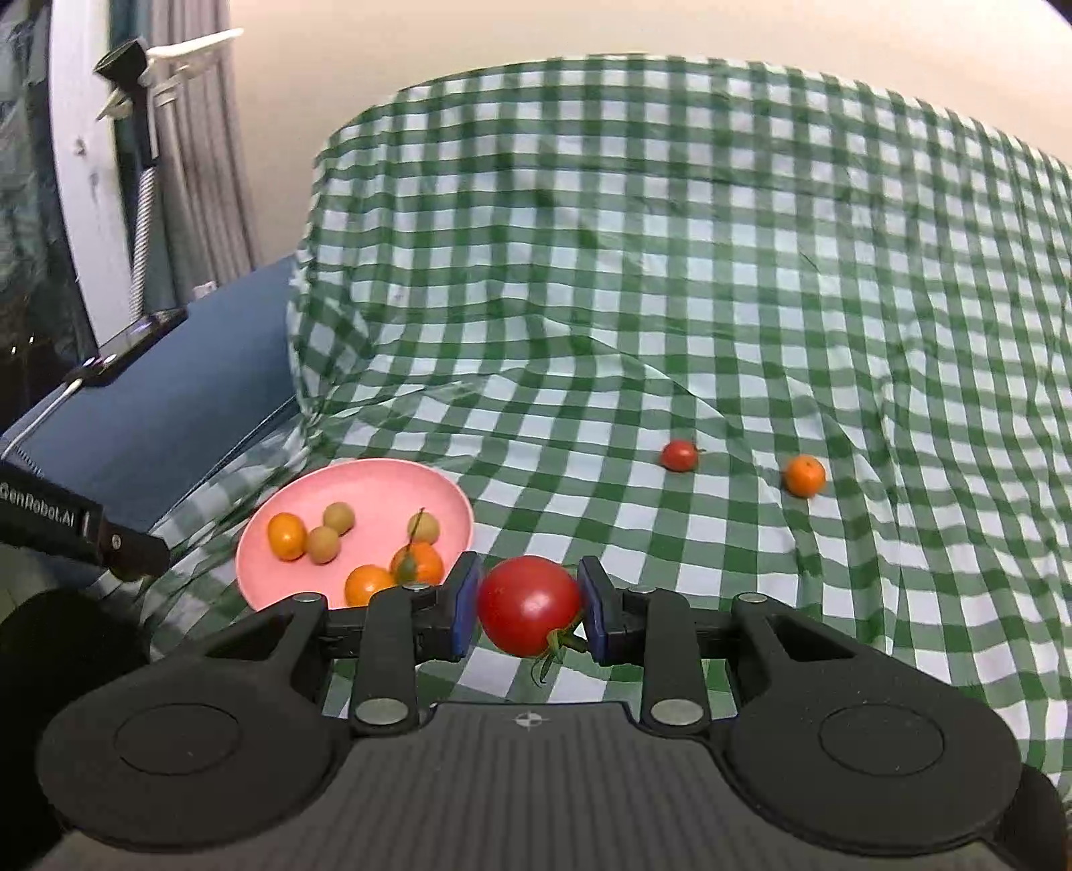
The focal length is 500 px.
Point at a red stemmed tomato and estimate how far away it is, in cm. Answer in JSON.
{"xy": [526, 597], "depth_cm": 11.8}
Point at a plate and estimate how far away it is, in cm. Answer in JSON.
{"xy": [385, 494], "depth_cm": 43.1}
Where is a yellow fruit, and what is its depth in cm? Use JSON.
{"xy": [321, 545], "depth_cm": 35.9}
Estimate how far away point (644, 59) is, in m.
0.548
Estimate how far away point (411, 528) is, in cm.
38.7
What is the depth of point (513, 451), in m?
0.494
